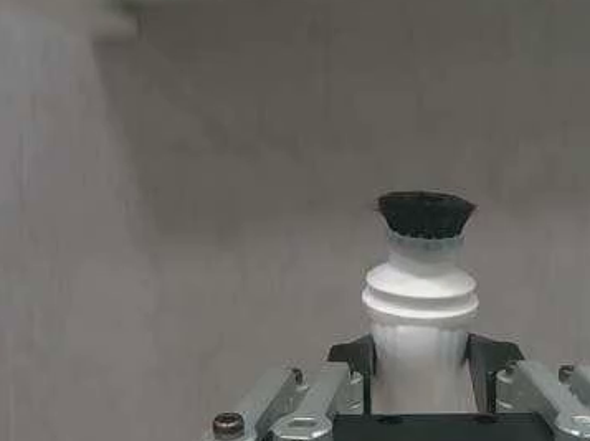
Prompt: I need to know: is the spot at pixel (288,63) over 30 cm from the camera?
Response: yes

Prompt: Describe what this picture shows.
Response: A robotic gripper holds a white cylindrical object topped with a flared tuft of dark bristles, against a blurry grey-brown background.

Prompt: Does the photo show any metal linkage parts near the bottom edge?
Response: Yes, it does

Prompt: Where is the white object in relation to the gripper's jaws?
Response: Between the jaws

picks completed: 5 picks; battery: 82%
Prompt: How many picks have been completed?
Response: 5 picks

